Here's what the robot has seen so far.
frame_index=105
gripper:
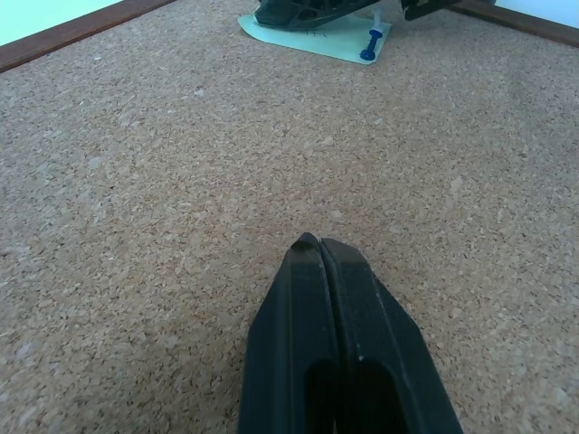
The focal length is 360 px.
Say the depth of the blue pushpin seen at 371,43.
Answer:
The depth is 17.4 centimeters.
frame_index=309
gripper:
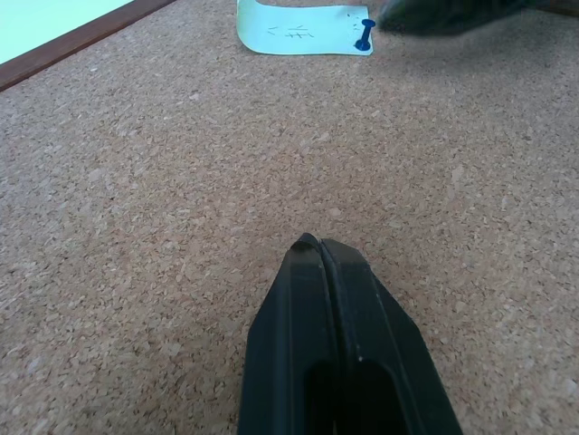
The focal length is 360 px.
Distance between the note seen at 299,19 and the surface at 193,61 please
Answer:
Around 6.5 centimeters, point to point.
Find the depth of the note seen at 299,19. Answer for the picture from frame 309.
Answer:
It's about 19.5 centimeters away.
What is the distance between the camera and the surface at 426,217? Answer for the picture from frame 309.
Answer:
About 11.5 centimeters.
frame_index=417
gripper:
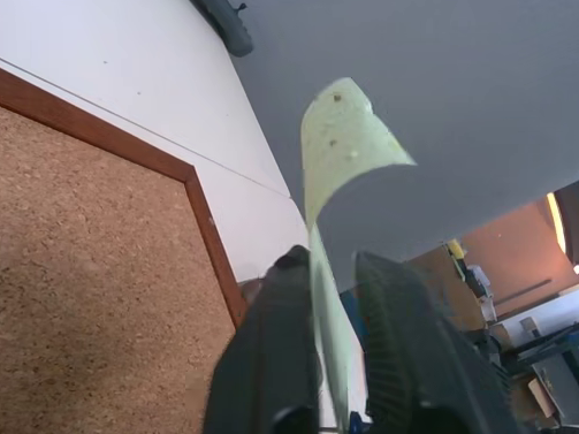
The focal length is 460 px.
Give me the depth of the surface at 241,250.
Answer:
Roughly 34.5 centimeters.
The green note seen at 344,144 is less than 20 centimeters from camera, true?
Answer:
yep
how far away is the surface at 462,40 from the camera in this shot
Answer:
Roughly 64.1 centimeters from the viewpoint.
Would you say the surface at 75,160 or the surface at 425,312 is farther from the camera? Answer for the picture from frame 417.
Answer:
the surface at 75,160
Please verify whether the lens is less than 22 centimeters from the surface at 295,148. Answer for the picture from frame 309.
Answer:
yep
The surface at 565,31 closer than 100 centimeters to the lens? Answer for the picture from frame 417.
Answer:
yep
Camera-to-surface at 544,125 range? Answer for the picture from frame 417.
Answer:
Maybe 61.1 centimeters.
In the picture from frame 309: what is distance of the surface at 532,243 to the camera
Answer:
10.8 centimeters.
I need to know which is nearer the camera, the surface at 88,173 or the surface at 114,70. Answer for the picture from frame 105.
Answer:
The surface at 88,173, it seems.
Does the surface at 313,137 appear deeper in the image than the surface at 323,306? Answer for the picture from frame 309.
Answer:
yep
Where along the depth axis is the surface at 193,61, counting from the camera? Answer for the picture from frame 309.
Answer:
That's 17.3 centimeters.
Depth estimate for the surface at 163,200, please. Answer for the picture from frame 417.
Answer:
Somewhere near 24.6 centimeters.
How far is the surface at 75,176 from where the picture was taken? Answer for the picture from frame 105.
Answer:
12.3 centimeters from the camera.
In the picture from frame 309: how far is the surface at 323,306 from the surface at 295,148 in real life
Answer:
About 7.8 centimeters, straight-line.
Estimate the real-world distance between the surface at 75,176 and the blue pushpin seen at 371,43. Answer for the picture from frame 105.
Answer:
Straight line: 14.4 centimeters.
